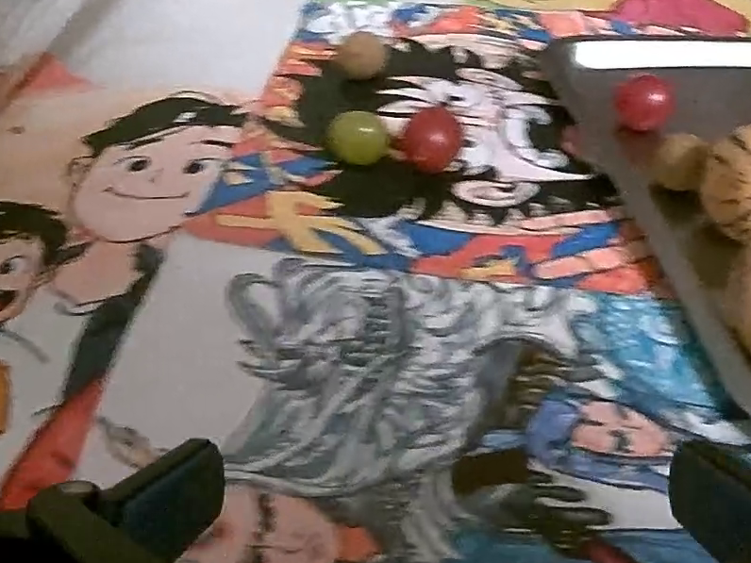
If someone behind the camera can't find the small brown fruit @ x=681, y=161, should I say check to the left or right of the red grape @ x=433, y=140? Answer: right
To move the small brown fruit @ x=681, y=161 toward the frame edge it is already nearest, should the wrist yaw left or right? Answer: left
